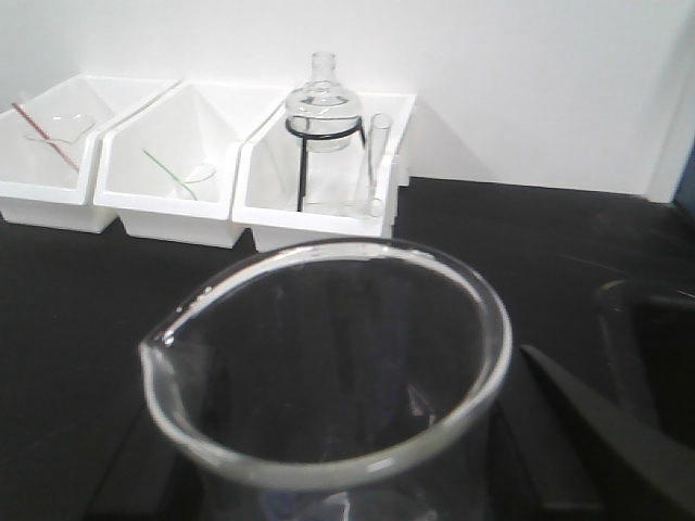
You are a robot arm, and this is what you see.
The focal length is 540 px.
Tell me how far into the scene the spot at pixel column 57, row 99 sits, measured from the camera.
The camera is 695 mm from the spot at pixel column 57, row 99.
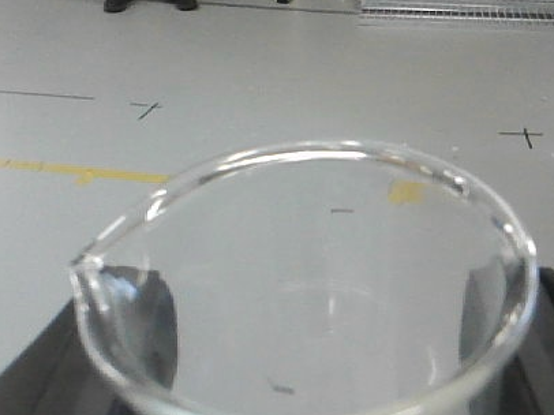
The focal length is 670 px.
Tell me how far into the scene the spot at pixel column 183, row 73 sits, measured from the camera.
The camera is 2692 mm from the spot at pixel column 183, row 73.
